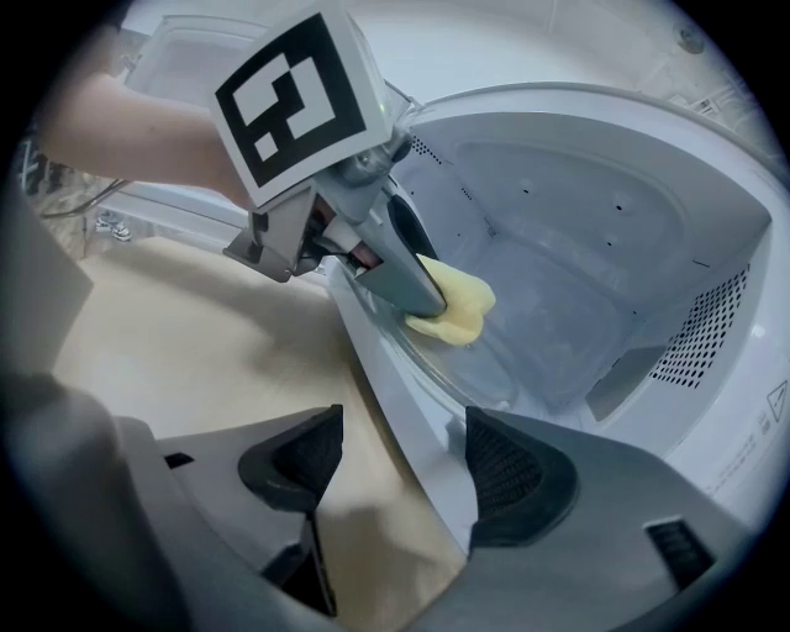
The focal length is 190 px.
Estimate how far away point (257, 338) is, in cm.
12.7
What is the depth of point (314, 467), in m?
0.05
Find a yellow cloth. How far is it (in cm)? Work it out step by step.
Pixel: (456, 307)
Opposite edges: (435, 337), (460, 270)
Apparent size = sqrt((460 - 435)**2 + (337 - 270)**2) = 72 px
Real size ~ 6.0 cm
Distance = focal length * real size / apparent size = 190 * 6.0 / 72 = 15.8 cm
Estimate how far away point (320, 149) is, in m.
0.06
